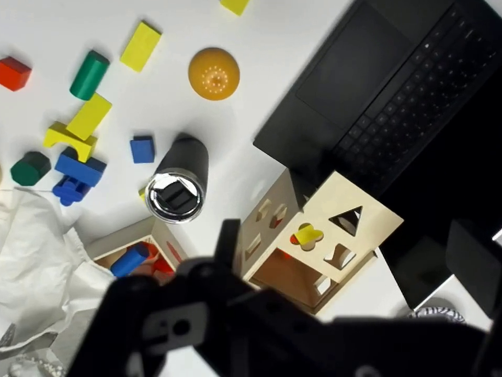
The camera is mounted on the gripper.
**Want the black laptop near x=434, y=108 closer to the image centre? Push it from which side, left or right?**
right

**Going sideways from the right border of the picture to the black laptop near x=434, y=108, would the path cross the orange dome near x=213, y=66's horizontal position?**
no

